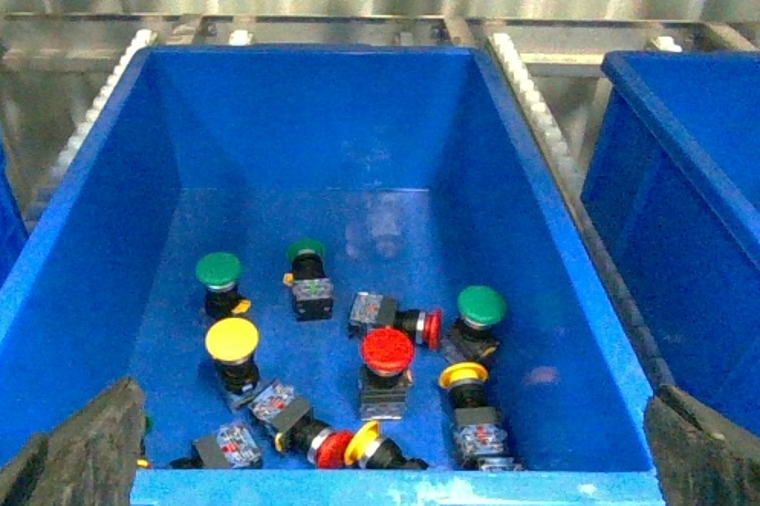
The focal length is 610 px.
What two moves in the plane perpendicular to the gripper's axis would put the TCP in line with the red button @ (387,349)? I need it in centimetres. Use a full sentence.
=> To line the gripper up with the red button @ (387,349) in its own frame, it should move 3.4 cm right and 21.2 cm down.
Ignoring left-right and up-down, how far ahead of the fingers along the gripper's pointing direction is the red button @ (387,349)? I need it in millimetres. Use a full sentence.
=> The along-axis distance from the fingertips to the red button @ (387,349) works out to 285 mm.
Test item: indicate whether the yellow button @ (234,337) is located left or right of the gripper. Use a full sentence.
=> With respect to the fingers, the yellow button @ (234,337) is located on the left.
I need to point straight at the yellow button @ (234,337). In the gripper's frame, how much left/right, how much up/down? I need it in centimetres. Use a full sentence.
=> To center the yellow button @ (234,337) on the tool axis, the gripper moves 8.1 cm left and 20.9 cm down.
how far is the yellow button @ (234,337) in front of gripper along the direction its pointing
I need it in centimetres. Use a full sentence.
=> The approach-axis offset between the TCP and the yellow button @ (234,337) is 29.7 cm.
